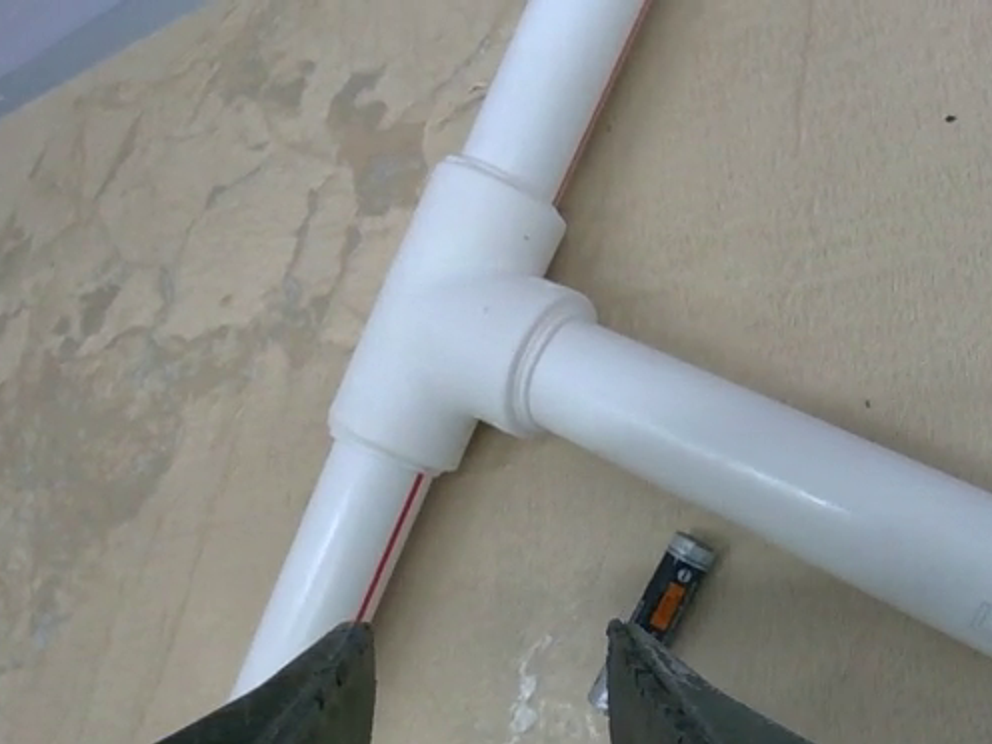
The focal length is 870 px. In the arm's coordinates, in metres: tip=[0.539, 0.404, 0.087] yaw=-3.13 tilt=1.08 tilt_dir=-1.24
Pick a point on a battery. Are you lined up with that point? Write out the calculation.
Battery: at (685, 565)
Where the gripper would land if it went straight down: (619, 646)
Error right in the picture: about 0.018 m
Error up in the picture: about 0.017 m
Picture right, in the arm's axes = (cos(yaw), sin(yaw)) = (cos(-3.13), sin(-3.13)) = (-1.000, -0.012)
Picture up, in the arm's axes = (-sin(yaw), cos(yaw)) = (0.012, -1.000)
Move = error right * picture right + error up * picture up = 0.018 * (-1.000, -0.012) + 0.017 * (0.012, -1.000) = (-0.018, -0.017) m
Goal = tip + move = (0.539, 0.404) + (-0.018, -0.017) = (0.521, 0.387) m
Distance to move = sqrt((-0.018)^2 + (-0.017)^2) = 0.025 m
Lined up (within 0.02 m)? 0.025 >= 0.02, so no
